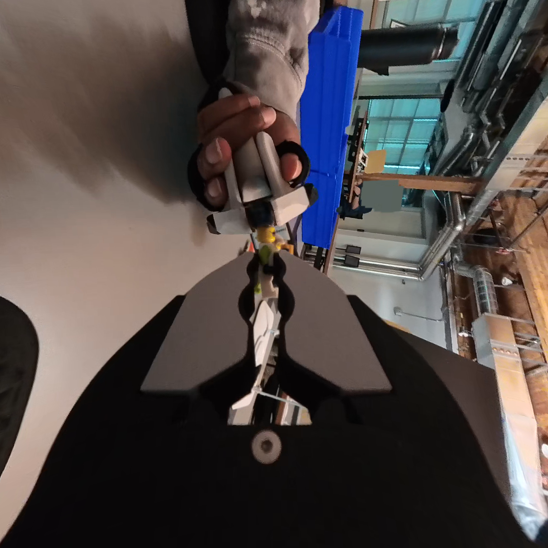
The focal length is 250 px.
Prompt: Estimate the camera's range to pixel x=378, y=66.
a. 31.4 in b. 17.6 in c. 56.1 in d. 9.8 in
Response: a

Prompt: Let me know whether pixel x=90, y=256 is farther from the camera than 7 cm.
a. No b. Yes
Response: b

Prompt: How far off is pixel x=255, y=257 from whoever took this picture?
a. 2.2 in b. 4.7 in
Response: b

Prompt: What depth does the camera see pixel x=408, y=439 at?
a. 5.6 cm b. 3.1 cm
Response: a

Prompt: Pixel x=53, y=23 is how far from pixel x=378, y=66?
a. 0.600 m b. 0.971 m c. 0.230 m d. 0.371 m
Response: b

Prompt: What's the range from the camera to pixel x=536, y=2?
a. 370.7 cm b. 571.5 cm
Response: a

